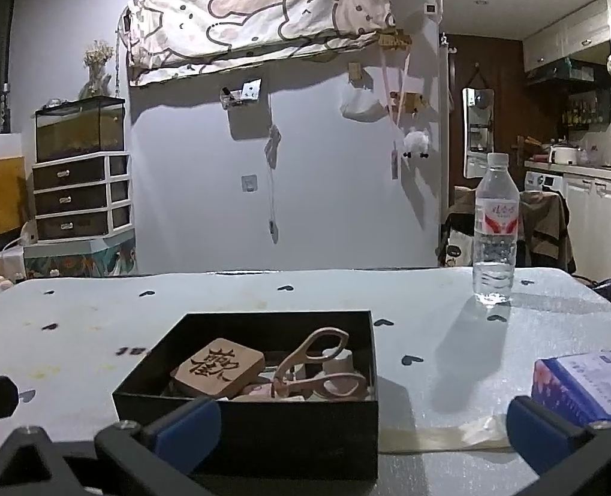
camera to the box at pixel [261, 431] distance pls
Give it in metres. Digits only.

0.283

The point at [550, 356] or the point at [531, 308], which one's closer?

point at [550, 356]

In this image, which is closer: the point at [593, 214] or the point at [168, 105]?

point at [168, 105]

